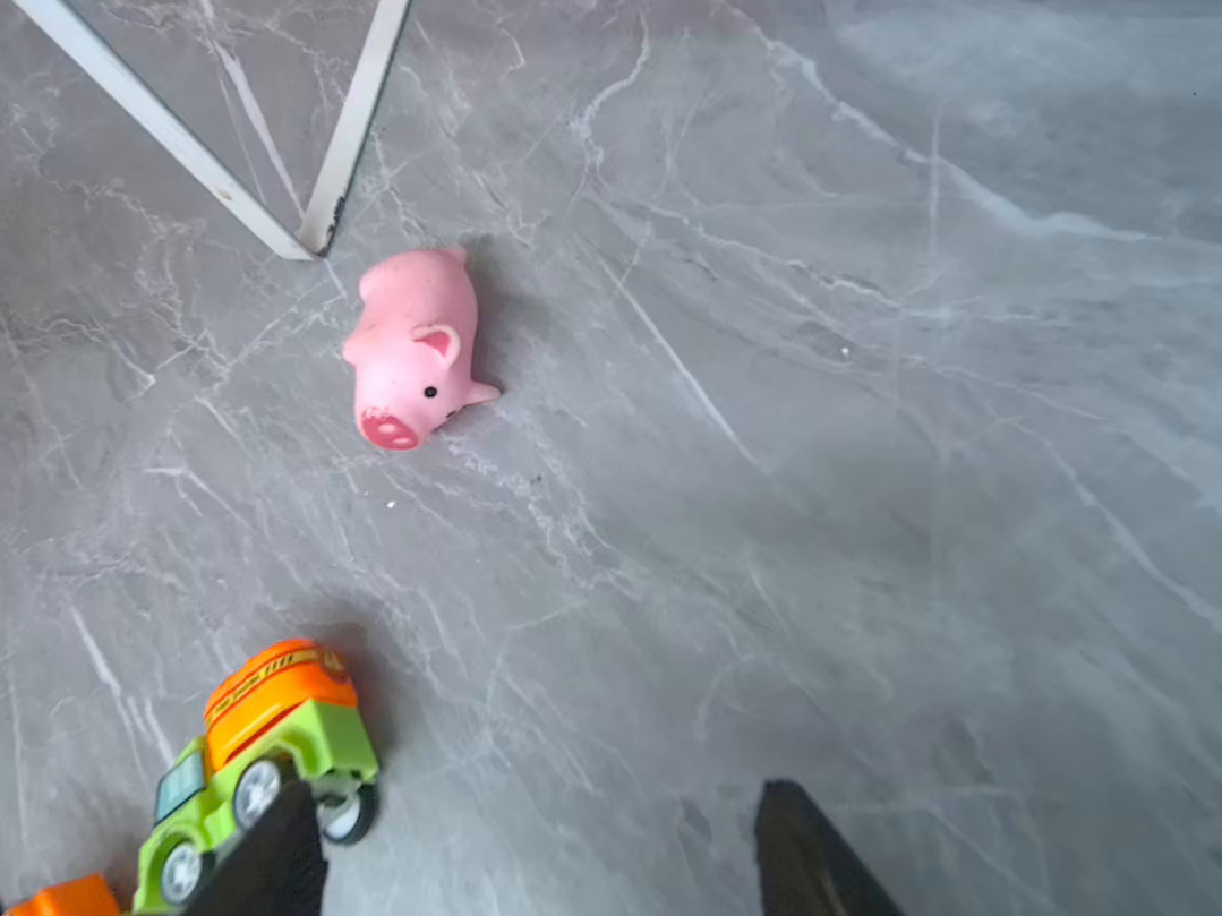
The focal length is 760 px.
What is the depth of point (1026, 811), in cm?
13.3
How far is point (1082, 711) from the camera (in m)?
0.135
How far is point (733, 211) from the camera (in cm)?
19.3
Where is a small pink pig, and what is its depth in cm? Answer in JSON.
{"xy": [409, 347], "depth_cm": 17.5}
